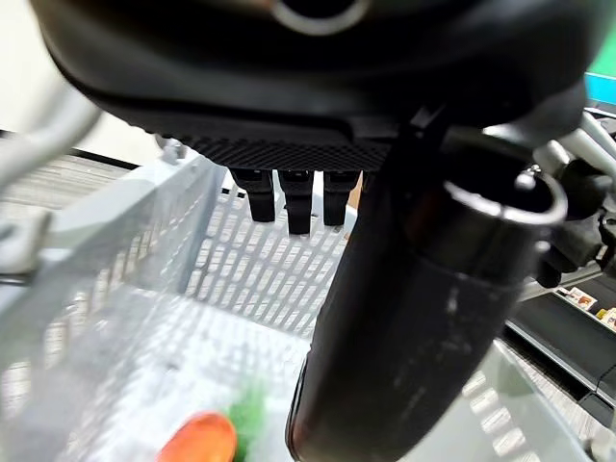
### Out of the point at x=190, y=373 and the point at x=523, y=269, which one is the farther away? Format: JSON
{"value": "point at x=190, y=373"}

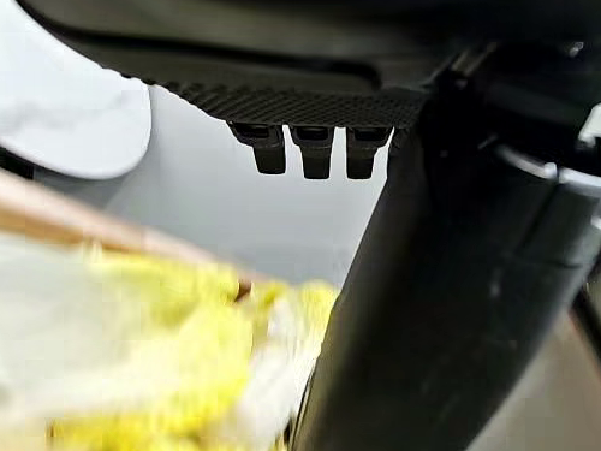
### Out of the point at x=275, y=147 and the point at x=337, y=78, which one is the farther away? Format: JSON
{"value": "point at x=275, y=147"}

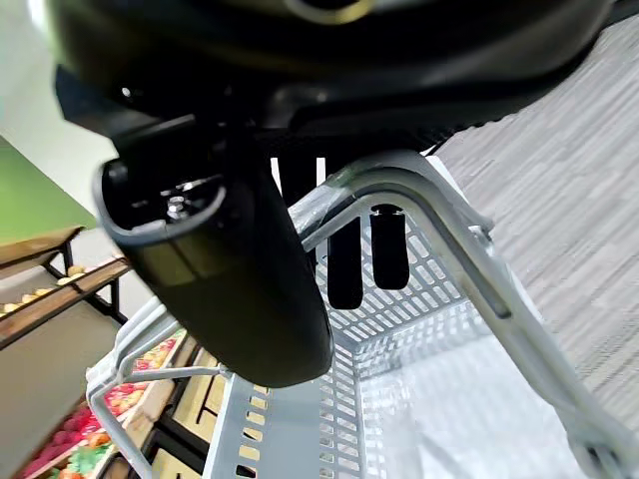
### Out of the point at x=620, y=238 and the point at x=384, y=345, which one is the farther away? Format: JSON
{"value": "point at x=620, y=238"}

